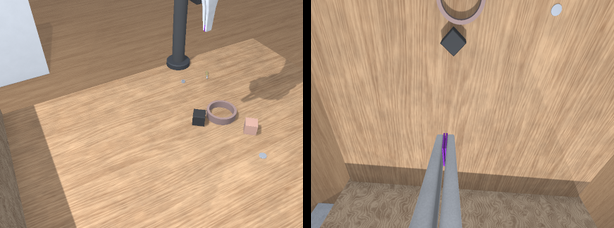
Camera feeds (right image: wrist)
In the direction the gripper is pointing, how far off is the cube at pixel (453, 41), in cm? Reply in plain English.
It's 27.4 cm.
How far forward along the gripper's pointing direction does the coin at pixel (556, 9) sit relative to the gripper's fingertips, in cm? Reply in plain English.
30.8 cm ahead.
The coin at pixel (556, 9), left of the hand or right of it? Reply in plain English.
Right, that's it.
